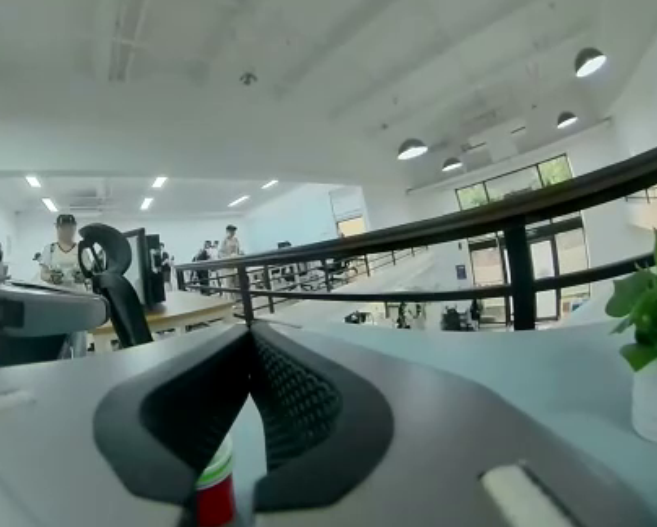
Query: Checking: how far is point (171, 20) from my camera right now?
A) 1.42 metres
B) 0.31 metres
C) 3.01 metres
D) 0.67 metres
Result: A
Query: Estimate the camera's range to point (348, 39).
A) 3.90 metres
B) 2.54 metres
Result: B
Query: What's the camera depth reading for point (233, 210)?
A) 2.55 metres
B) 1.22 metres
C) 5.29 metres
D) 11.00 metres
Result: C
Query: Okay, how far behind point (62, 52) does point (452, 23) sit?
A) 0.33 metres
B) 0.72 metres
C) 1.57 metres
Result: C
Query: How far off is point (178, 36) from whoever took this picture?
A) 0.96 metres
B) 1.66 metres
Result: B
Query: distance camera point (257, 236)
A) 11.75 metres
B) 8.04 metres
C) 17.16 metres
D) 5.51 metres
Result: D
